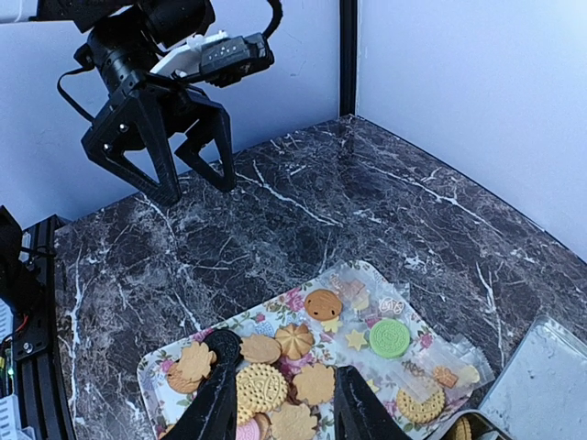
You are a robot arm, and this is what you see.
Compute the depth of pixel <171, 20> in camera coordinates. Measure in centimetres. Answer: 23.4
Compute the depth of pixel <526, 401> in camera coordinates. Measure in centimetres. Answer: 22.7
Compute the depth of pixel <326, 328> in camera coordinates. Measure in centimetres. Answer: 32.1
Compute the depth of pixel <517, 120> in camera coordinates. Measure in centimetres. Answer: 40.4
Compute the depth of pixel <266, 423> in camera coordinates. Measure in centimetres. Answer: 24.4
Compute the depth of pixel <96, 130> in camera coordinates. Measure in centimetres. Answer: 18.9
